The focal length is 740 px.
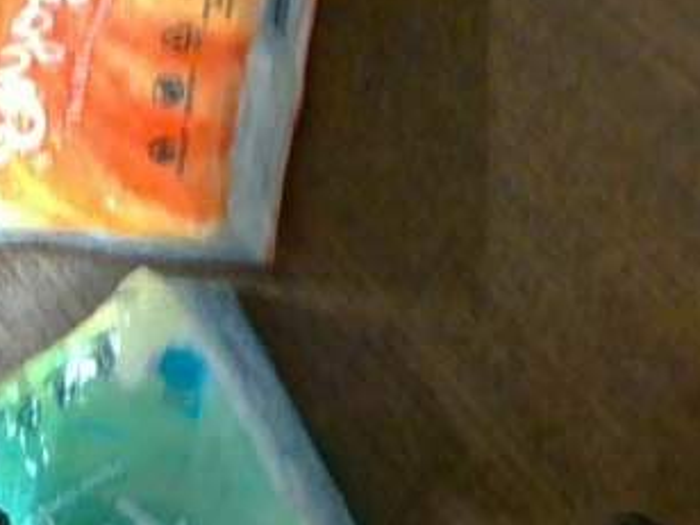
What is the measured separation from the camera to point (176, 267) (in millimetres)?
131

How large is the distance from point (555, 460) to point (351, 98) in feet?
0.217

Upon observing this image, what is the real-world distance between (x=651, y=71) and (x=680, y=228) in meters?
0.024

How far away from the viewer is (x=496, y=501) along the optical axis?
11.3cm

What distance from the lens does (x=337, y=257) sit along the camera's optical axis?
4.85 inches

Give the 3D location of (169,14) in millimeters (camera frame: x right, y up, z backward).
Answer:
(-25, 35, -103)

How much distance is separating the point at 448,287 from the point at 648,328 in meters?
0.030

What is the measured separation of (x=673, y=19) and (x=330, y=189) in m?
0.058

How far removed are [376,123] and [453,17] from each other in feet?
0.069

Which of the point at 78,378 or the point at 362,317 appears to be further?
the point at 362,317

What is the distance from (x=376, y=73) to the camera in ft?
0.408

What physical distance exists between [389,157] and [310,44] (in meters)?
0.025

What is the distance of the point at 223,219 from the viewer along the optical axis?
0.101 m

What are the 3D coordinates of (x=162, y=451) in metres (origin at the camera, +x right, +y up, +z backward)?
(-0.025, -0.025, -0.096)

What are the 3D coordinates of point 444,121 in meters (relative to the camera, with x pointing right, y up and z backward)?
(0.015, 0.023, -0.121)

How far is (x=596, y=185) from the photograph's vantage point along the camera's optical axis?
11.4 centimetres

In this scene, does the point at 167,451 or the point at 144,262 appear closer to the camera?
the point at 167,451

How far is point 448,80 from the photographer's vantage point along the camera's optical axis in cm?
12.1

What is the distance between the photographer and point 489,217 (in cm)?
11.7

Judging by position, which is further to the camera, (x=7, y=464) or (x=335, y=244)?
(x=335, y=244)

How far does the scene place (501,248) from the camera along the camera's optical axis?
0.382 ft
